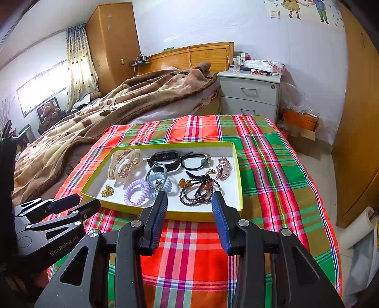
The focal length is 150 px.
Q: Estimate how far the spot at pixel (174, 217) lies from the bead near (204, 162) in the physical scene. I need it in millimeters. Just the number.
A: 122
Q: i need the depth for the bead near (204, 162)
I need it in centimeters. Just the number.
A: 27.3
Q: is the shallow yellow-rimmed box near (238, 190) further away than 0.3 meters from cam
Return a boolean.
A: false
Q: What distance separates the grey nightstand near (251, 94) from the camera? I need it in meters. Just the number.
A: 0.783
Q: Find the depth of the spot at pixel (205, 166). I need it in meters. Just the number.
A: 0.277
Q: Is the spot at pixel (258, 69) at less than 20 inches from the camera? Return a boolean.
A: false
